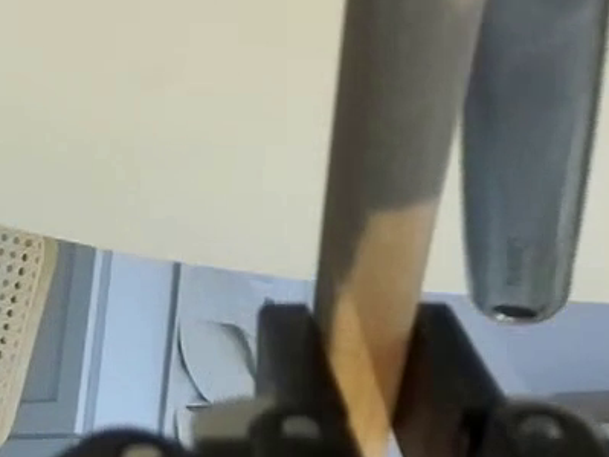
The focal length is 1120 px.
> how far away is the spot at 139,162 from the camera in this shot
Answer in centimetres.
around 57.0cm
> Estimate the camera's range to the spot at 185,78. Answer in centimetres.
around 47.8cm
> Distance of the spot at 61,421 from the lens, in centimetres?
around 189.7cm
> Please give distance of the spot at 139,162 from the spot at 61,421. Answer in centimetres.
around 141.7cm
> What is the distance between the camera and the spot at 136,269, in centimetres?
around 204.6cm
